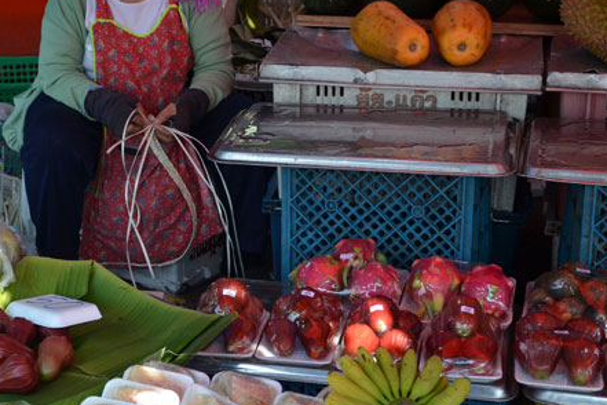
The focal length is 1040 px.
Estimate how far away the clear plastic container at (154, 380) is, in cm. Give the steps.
Opposite edges: (129, 367), (187, 389)
True size ≈ 13.7 cm
Size in pixels = √((187 - 129)² + (389 - 367)²) = 62 px
Depth = focal length × true size / size in pixels = 1040 × 13.7 / 62 = 229.8 cm
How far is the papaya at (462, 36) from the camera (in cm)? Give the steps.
Opposite edges: (462, 0), (462, 67)
True size ≈ 20.2 cm
Size in pixels = 67 - 0 = 67 px
Depth = focal length × true size / size in pixels = 1040 × 20.2 / 67 = 313.6 cm
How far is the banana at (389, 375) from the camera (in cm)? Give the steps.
Opposite edges: (378, 347), (400, 396)
True size ≈ 10.5 cm
Size in pixels = √((400 - 378)² + (396 - 347)²) = 54 px
Depth = focal length × true size / size in pixels = 1040 × 10.5 / 54 = 202.2 cm
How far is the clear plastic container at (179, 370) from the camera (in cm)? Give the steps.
Opposite edges: (146, 362), (209, 382)
True size ≈ 15.0 cm
Size in pixels = √((209 - 146)² + (382 - 362)²) = 66 px
Depth = focal length × true size / size in pixels = 1040 × 15.0 / 66 = 236.4 cm
